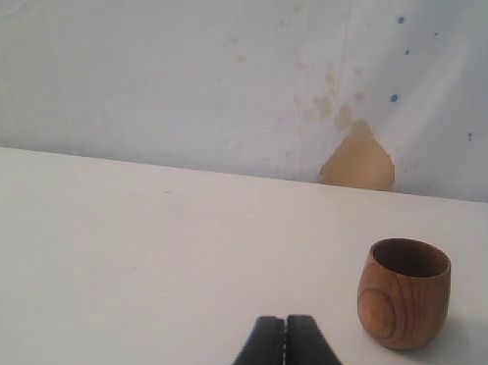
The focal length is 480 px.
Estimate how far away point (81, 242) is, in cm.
45.5
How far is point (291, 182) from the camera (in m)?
0.62
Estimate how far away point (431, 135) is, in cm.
57.5
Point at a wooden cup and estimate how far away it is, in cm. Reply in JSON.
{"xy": [406, 279], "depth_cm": 30.4}
